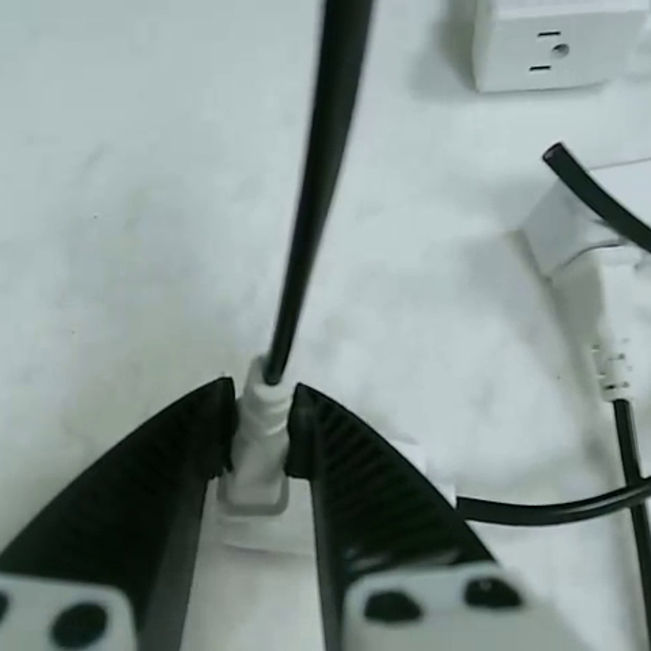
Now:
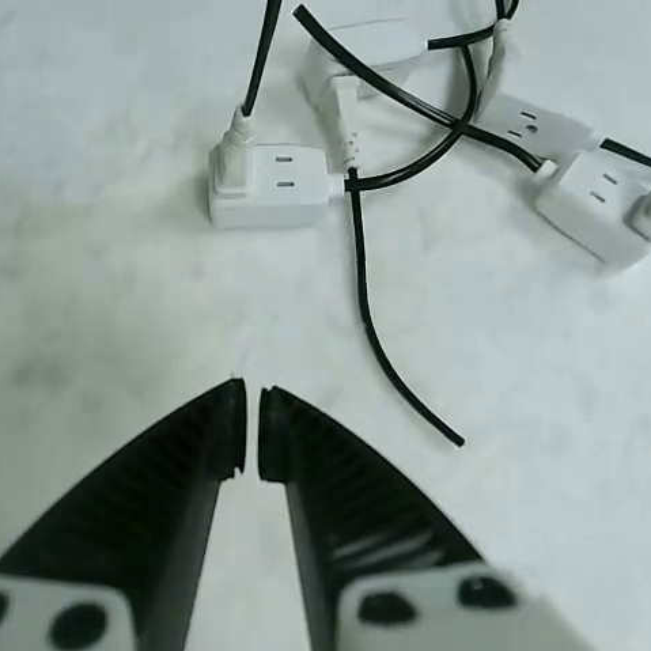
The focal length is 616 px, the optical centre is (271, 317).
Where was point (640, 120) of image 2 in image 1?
out of view
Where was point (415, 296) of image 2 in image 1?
out of view
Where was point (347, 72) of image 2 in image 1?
[619, 240]
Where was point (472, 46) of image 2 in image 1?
out of view
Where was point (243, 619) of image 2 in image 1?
out of view
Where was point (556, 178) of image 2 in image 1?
out of view
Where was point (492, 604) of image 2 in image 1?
on the gripper
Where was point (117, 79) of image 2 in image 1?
[244, 226]
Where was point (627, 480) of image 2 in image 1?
out of view
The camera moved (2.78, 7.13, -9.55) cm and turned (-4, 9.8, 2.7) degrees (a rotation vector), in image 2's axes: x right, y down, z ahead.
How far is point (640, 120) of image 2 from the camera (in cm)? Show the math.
Match in image 1: out of view, so can't triangulate
Estimated depth ≈ 30.0 cm
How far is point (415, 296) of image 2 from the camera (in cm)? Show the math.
Match in image 1: out of view, so can't triangulate
Estimated depth ≈ 25.6 cm
